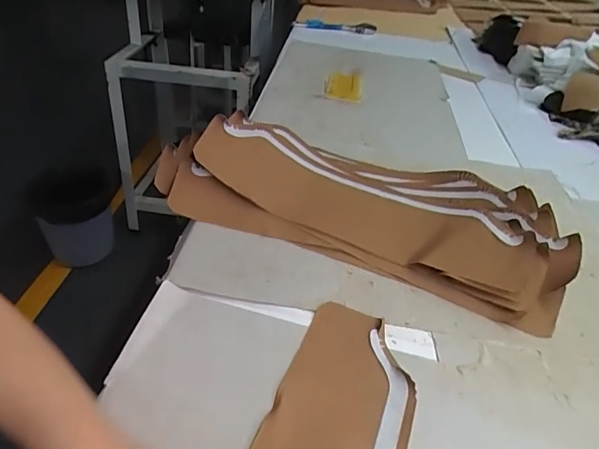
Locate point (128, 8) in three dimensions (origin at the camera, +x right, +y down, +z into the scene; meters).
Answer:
(-0.444, -0.563, 1.114)

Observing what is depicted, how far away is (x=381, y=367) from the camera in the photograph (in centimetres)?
39.9

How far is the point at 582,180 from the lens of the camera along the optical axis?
2.495 ft

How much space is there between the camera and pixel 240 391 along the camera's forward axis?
35.9cm

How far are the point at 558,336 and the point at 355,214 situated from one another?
24.3 centimetres

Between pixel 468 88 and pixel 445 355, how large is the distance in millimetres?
809

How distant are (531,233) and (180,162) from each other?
410 mm

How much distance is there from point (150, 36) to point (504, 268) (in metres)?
1.78

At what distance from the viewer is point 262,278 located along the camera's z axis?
0.46 metres

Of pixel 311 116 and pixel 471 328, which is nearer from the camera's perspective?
pixel 471 328

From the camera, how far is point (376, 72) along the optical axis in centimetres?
102.7

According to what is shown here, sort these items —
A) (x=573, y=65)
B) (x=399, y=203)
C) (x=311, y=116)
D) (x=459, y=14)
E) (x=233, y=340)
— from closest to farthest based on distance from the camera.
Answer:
(x=233, y=340)
(x=399, y=203)
(x=311, y=116)
(x=573, y=65)
(x=459, y=14)

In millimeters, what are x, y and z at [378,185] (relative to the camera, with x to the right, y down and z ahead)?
(106, -54, 613)

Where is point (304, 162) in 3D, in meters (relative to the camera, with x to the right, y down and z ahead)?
(0.006, -0.084, 0.595)

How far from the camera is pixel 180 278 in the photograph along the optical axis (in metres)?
0.45

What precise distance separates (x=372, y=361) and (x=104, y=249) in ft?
4.34

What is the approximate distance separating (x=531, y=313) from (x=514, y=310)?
0.01m

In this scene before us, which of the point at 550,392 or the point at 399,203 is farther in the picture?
the point at 399,203

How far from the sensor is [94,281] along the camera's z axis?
1519 millimetres

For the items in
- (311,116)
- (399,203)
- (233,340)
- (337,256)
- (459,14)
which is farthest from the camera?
(459,14)

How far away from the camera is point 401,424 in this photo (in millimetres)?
360

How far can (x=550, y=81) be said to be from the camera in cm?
108.5

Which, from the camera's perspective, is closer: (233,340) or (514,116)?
(233,340)
